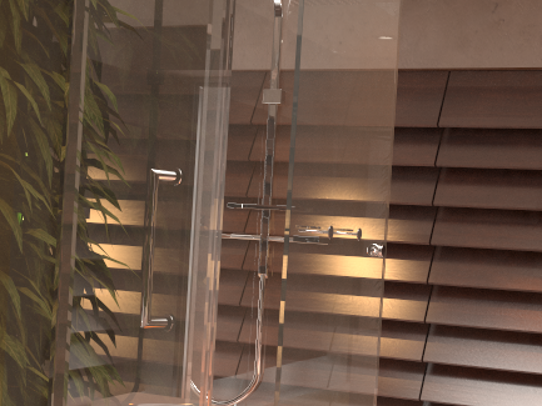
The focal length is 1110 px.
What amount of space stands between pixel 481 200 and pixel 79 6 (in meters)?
4.31

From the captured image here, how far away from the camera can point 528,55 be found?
5.31 meters

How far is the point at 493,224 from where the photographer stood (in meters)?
5.31

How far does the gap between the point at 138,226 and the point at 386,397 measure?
14.4 ft

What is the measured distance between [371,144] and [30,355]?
8.53 feet

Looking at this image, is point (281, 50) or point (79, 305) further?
point (281, 50)

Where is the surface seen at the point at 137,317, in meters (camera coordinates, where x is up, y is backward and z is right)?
(-0.13, -1.27, -0.15)

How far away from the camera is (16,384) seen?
1.17 m

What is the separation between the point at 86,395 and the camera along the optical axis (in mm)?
1181

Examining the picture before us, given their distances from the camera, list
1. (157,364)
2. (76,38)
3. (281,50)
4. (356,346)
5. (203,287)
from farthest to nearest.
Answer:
(281,50), (356,346), (203,287), (157,364), (76,38)

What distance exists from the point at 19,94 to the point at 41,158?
0.25 feet

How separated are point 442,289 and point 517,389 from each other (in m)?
0.59

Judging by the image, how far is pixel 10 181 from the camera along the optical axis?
1.18m

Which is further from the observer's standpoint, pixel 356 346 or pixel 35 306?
pixel 356 346

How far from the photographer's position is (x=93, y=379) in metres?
1.19

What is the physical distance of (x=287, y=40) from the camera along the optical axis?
406 cm

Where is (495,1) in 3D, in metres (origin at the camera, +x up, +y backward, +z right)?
(0.96, -5.39, 1.06)

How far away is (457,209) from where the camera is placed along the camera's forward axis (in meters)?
5.42

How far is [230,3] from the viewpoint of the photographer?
147cm

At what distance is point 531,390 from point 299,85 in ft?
8.82

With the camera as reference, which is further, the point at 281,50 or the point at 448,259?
the point at 448,259

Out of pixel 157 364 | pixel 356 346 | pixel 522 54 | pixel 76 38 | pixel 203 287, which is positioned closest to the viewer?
pixel 76 38

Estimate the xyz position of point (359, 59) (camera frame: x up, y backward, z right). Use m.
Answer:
(0.45, -3.53, 0.28)
